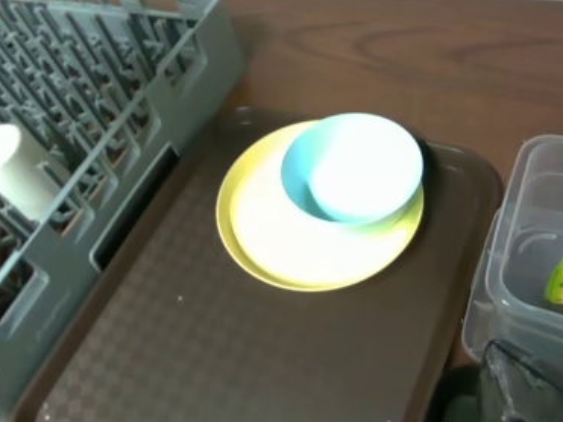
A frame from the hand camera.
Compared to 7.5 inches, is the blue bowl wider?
nope

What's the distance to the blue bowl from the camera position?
18.5 inches

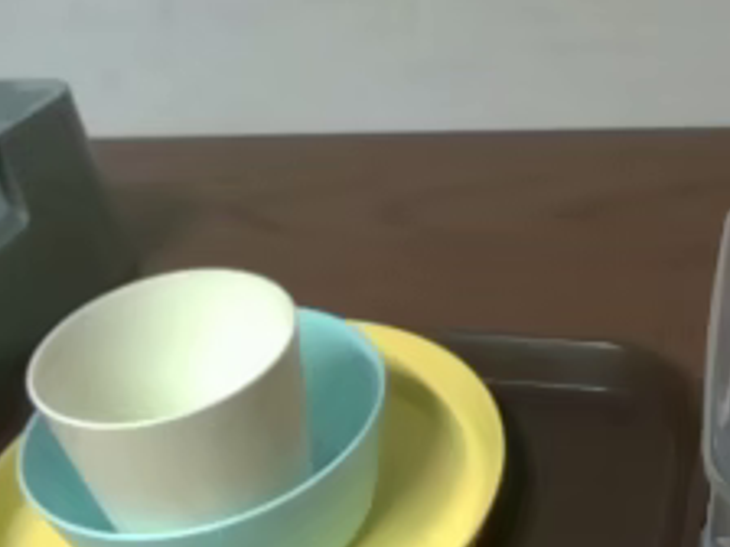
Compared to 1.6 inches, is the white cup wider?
yep

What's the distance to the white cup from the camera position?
12.6 inches

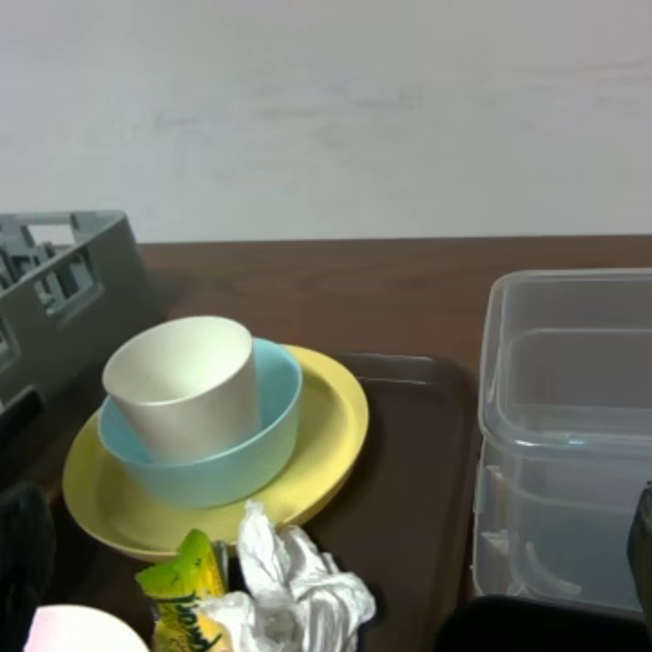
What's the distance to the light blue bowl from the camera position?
12.0 inches

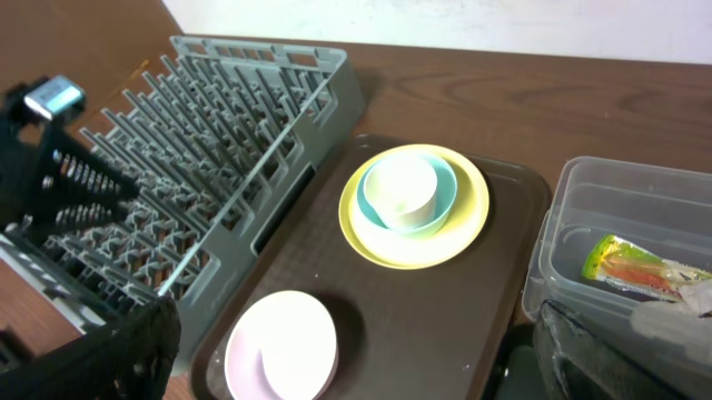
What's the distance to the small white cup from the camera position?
15.0 inches

